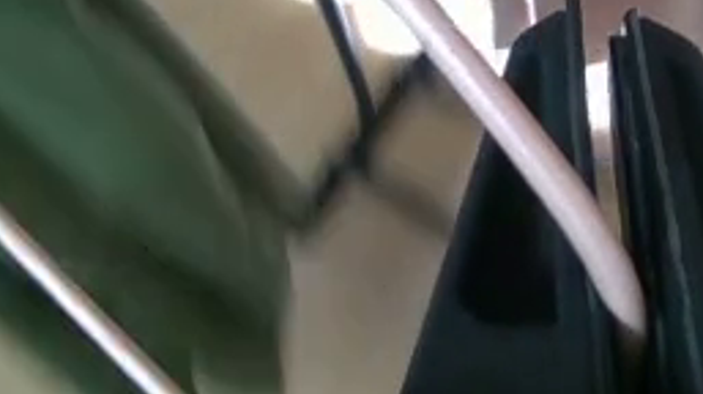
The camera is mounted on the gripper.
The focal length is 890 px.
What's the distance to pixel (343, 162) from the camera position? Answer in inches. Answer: Pixel (343, 162) lies at roughly 49.0 inches from the camera.
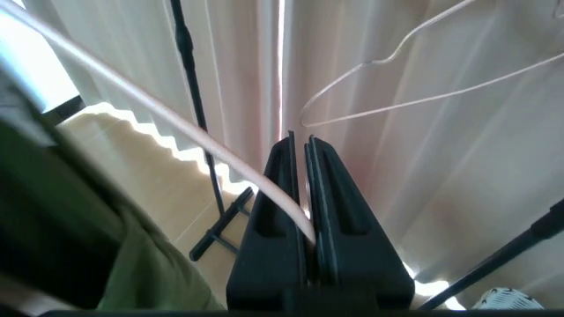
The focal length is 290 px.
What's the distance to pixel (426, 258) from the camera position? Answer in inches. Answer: Pixel (426, 258) lies at roughly 42.5 inches from the camera.
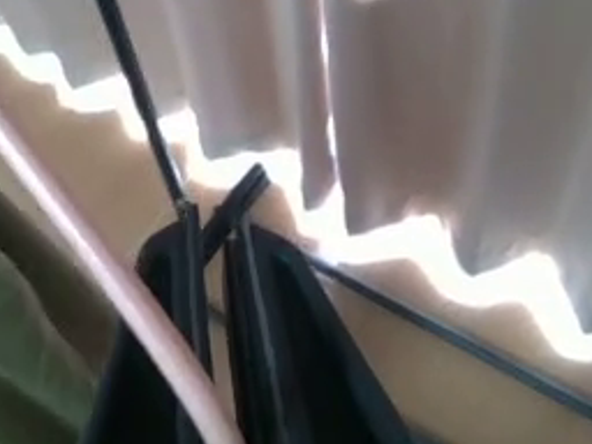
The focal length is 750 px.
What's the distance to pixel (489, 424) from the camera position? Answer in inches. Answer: Pixel (489, 424) lies at roughly 42.3 inches from the camera.
